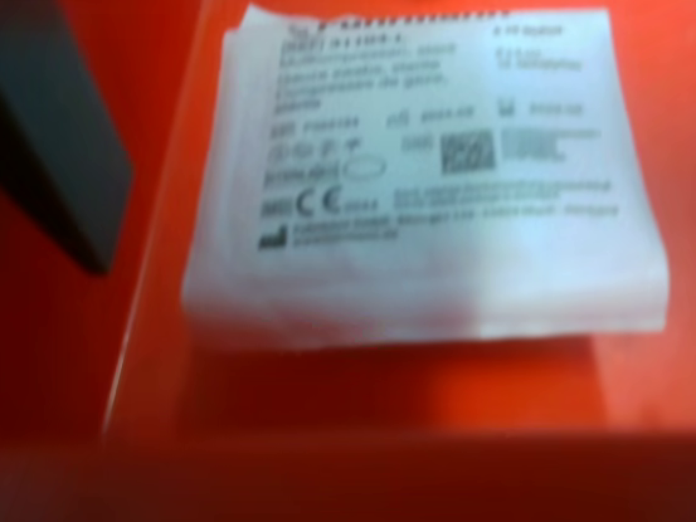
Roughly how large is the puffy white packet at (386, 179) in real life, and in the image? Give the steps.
Actual span ≈ 6.9 cm
Edge pixels: (205, 179), (641, 179)
Span in pixels = 641 - 205 = 436 px
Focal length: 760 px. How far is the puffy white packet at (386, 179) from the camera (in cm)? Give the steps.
Distance from the camera = focal length · actual span / span in pixels = 760 · 6.9 / 436 = 12.0 cm
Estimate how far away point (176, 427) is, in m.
0.126
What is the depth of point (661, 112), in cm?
16.5
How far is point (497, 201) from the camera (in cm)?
11.4
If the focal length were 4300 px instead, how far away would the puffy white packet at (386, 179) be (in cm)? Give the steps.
Distance from the camera = focal length · actual span / span in pixels = 4300 · 6.9 / 436 = 68.1 cm
